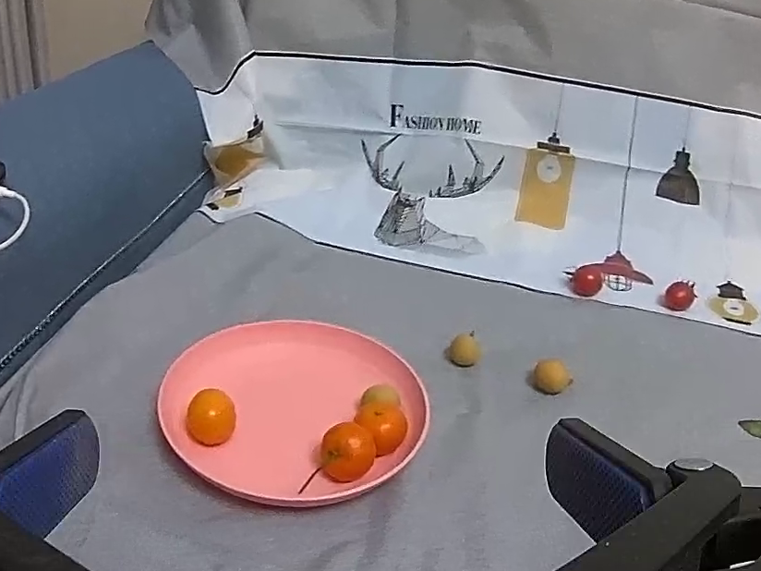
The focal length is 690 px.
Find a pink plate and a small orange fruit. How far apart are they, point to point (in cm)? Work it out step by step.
Pink plate: at (291, 379), depth ≈ 55.0 cm
Small orange fruit: at (209, 412), depth ≈ 47.7 cm
Difference across the image ≈ 5.6 cm
Depth difference = 55.0 − 47.7 = 7.3 cm
Straight-line distance = √(difference across the image² + depth difference²) = √(5.6² + 7.3²) = 9.2 cm
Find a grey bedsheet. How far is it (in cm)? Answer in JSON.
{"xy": [706, 379], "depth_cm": 55.9}
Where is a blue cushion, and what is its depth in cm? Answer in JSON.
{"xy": [101, 149], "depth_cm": 64.0}
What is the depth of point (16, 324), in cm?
51.0
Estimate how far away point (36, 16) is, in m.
1.154
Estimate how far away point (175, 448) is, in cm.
44.6
